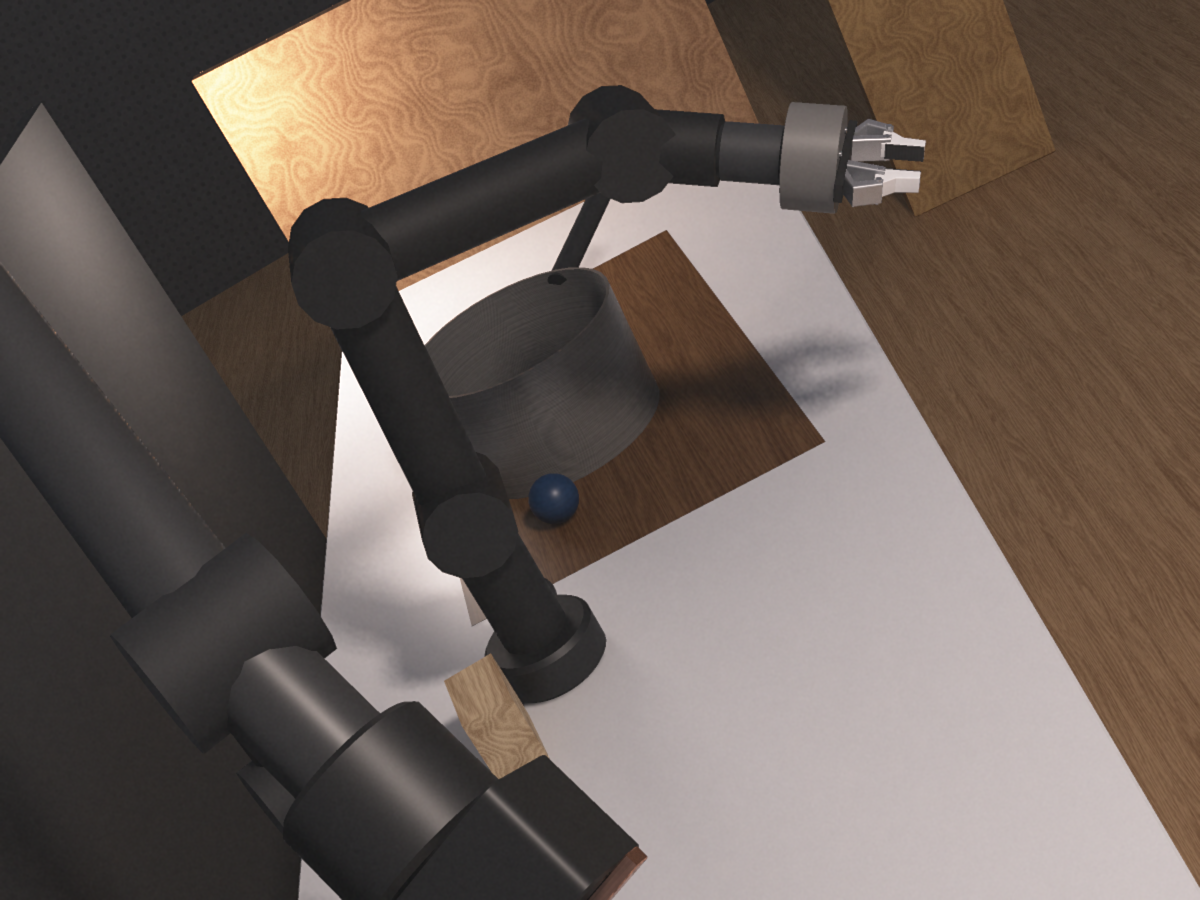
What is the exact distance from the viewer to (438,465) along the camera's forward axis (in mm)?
1173

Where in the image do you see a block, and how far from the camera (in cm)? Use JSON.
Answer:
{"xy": [494, 717], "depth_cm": 117.0}

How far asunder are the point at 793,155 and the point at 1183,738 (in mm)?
984

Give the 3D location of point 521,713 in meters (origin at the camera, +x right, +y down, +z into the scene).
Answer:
(-0.054, 0.180, 1.176)

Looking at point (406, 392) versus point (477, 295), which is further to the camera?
point (477, 295)

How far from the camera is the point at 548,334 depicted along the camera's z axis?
1.645 meters

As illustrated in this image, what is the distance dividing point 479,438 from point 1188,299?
1.429m

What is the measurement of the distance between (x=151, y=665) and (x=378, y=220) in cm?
52.9

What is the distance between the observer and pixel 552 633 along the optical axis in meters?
1.250

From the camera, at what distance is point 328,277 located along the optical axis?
1.091 meters

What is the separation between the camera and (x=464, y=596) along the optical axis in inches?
56.20

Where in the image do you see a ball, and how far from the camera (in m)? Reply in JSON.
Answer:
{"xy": [553, 498], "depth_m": 1.429}

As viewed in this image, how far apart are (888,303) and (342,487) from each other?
1.450 metres

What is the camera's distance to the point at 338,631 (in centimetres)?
147.3

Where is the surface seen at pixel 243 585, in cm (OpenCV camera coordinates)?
(-13.5, 5.1, 65.5)

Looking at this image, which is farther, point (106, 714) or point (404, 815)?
point (106, 714)

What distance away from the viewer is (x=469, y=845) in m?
0.611

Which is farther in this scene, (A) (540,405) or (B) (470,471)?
(A) (540,405)

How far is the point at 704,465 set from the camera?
1429 millimetres
